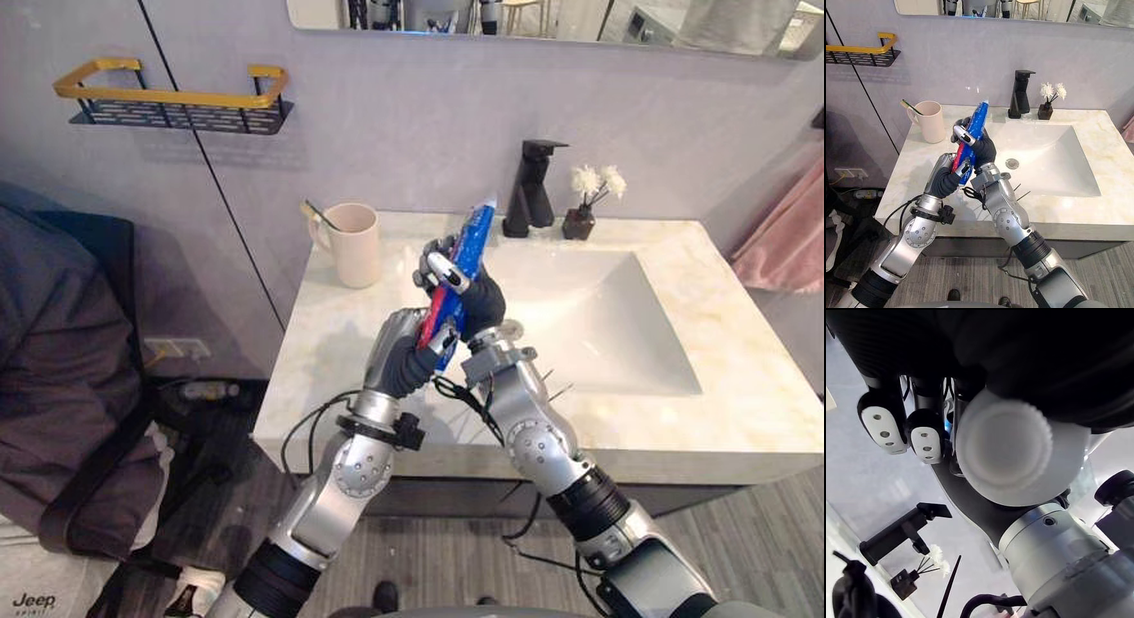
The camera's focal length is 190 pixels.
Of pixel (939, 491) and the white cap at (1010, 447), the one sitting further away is pixel (939, 491).
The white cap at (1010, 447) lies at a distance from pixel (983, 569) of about 681 mm.
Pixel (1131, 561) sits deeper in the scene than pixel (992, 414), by 77 mm.
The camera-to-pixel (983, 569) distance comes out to 644 mm.
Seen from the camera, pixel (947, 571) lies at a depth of 491 mm.
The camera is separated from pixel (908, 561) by 509 mm.
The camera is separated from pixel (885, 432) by 99 mm.
